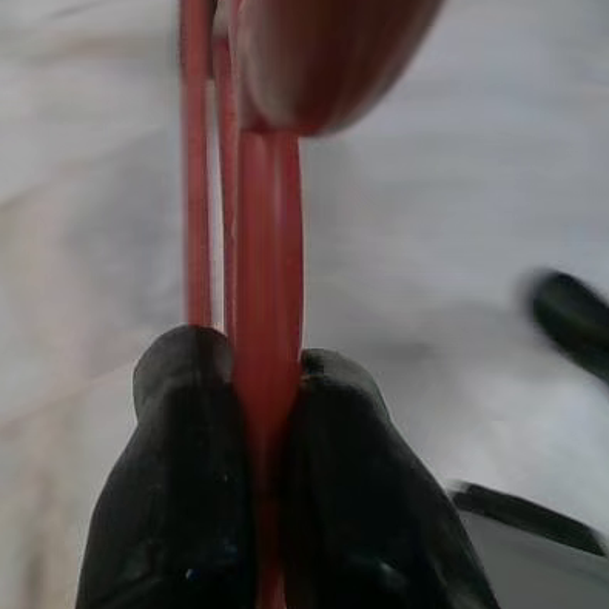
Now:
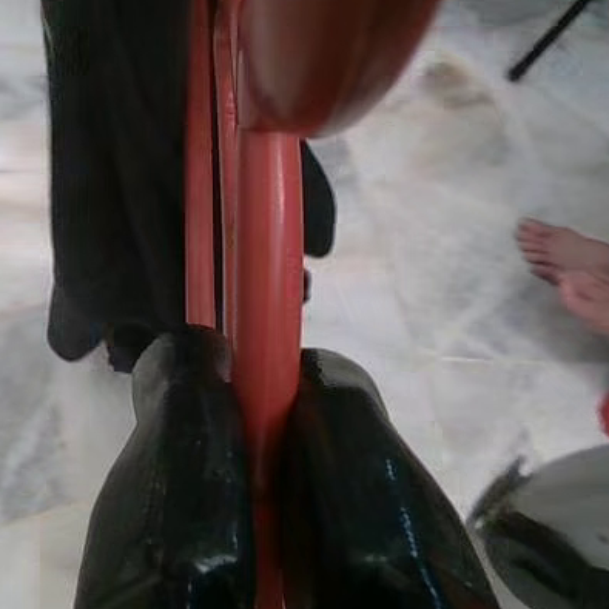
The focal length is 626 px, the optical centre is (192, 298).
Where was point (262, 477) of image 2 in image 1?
on the gripper
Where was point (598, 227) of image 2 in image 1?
out of view
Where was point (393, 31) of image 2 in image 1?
on the gripper
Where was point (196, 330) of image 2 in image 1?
on the gripper
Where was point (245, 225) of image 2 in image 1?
on the gripper
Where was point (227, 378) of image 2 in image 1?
on the gripper
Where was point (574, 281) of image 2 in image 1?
out of view
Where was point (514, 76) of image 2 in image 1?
out of view
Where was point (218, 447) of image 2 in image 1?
on the gripper
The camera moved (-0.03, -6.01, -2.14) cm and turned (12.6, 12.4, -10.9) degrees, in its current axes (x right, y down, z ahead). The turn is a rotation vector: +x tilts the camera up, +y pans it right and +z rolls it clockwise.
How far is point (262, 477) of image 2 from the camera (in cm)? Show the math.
Match in image 1: it moves with the camera, so can't triangulate
Depth by eye ≈ 7.6 cm
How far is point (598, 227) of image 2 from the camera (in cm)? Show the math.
Match in image 1: out of view, so can't triangulate
Depth by eye ≈ 94.5 cm
